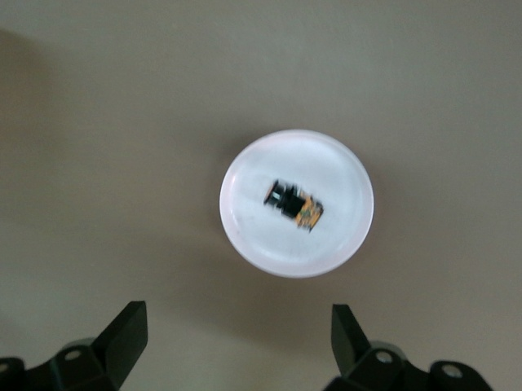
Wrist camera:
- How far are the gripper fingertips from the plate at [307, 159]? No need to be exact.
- 24 cm
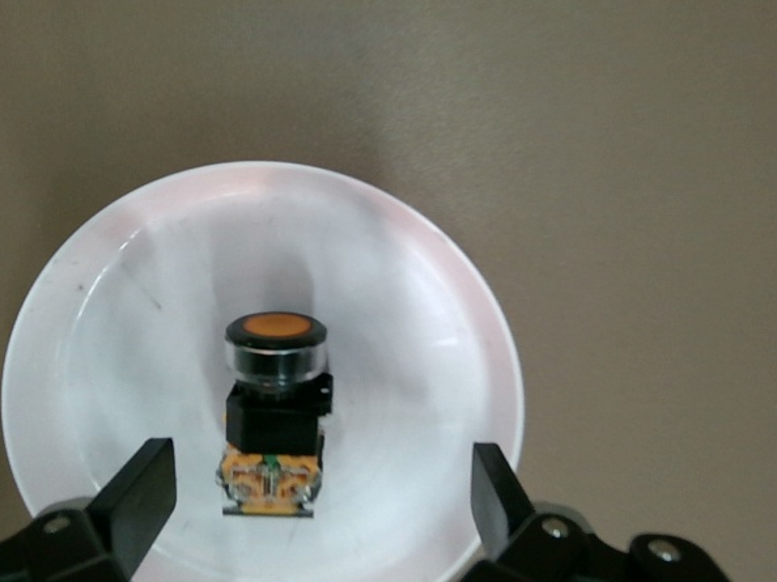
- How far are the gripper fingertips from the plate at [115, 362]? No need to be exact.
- 9 cm
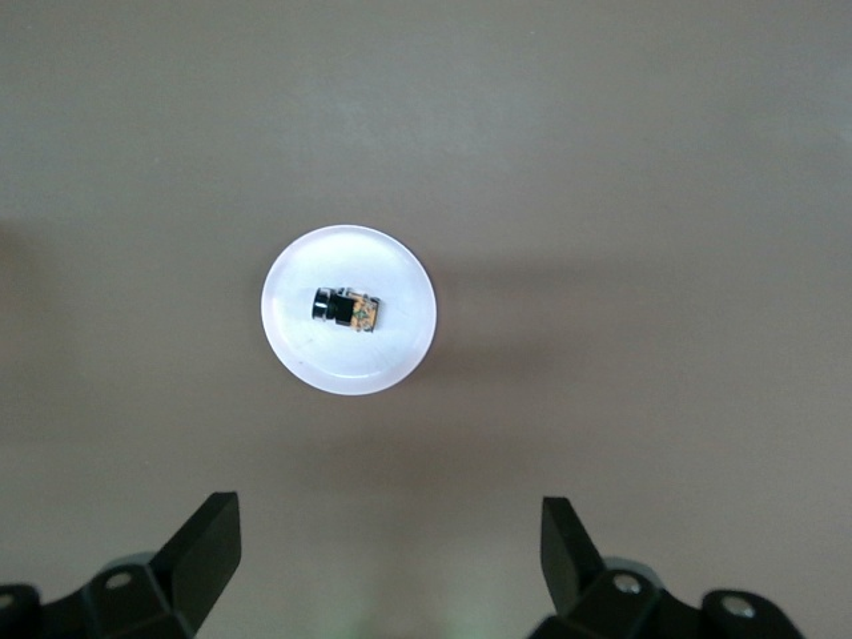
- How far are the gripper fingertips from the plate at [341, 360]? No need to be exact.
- 42 cm
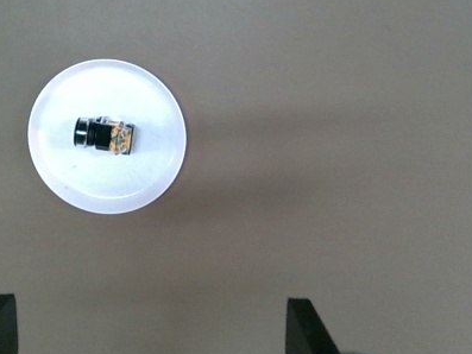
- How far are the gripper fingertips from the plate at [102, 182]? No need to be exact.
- 41 cm
